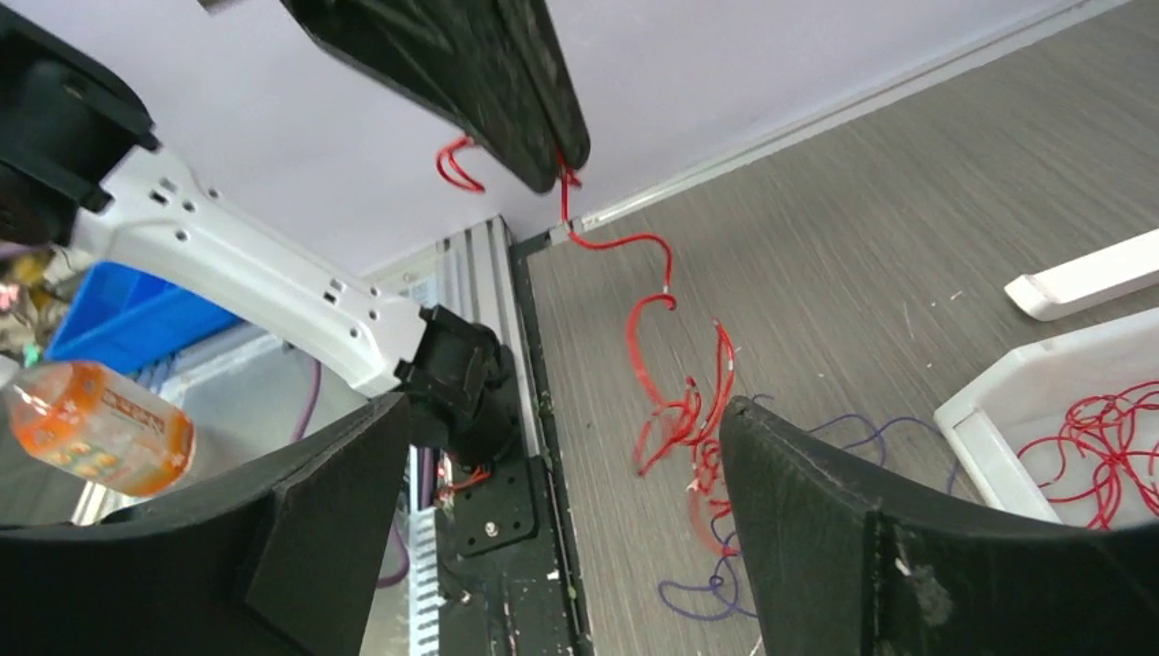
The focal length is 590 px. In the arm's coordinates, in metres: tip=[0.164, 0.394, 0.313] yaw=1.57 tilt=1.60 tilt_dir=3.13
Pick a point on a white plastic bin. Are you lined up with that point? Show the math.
White plastic bin: pixel (1007, 409)
Going straight down, the gripper lands: below the picture
Error right in the picture ≈ 0.195 m
Error up in the picture ≈ 0.116 m
Picture right, in the arm's axes = (cos(yaw), sin(yaw)) = (cos(1.57), sin(1.57)) = (0.001, 1.000)
Picture up, in the arm's axes = (-sin(yaw), cos(yaw)) = (-1.000, 0.001)
Move = error right * picture right + error up * picture up = 0.195 * (0.001, 1.000) + 0.116 * (-1.000, 0.001) = (-0.116, 0.195) m
Target = tip + move = (0.164, 0.394) + (-0.116, 0.195) = (0.048, 0.589) m
Length of the move = sqrt((-0.116)^2 + 0.195^2) = 0.227 m
Lined up (within 0.02 m)? 0.227 >= 0.02, so no
